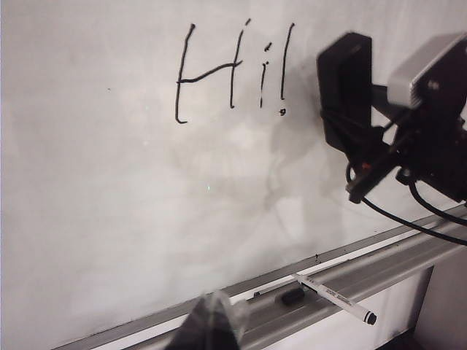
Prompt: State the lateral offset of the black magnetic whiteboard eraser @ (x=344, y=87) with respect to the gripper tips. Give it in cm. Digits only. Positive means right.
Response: +10.3

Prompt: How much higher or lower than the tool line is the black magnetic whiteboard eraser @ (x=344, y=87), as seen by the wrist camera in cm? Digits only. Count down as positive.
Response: -0.2

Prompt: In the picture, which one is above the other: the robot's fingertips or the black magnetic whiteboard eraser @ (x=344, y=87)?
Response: The black magnetic whiteboard eraser @ (x=344, y=87)

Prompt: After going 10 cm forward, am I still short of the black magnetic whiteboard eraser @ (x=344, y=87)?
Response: Yes

